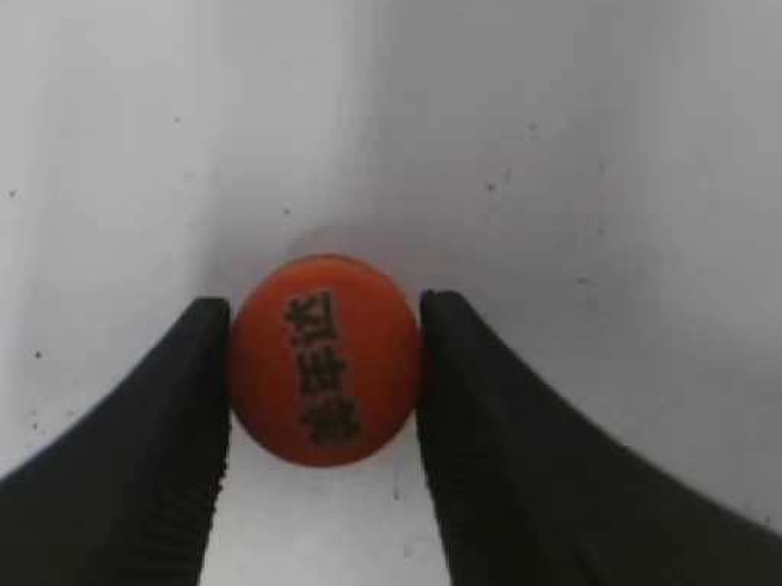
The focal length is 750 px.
Tell me the width of the cap in the real world.
Approximately 2.7 cm.
How far is the cap from where the picture was taken?
Approximately 10.1 cm.
How far are the cap located at (326, 380) and the white table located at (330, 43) from each other?
Approximately 5.5 cm.
